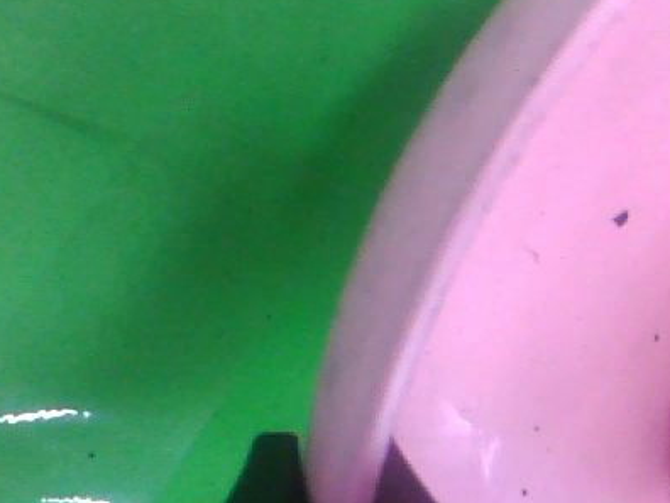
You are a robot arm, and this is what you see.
- Say how far the surface at <449, 324> is from the surface at <327, 165>. [cm]
= 10.9
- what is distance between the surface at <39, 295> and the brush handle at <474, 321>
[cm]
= Not in the image
- Between the surface at <293, 165> and the surface at <603, 414>, what's closest to the camera?
= surface at <603, 414>
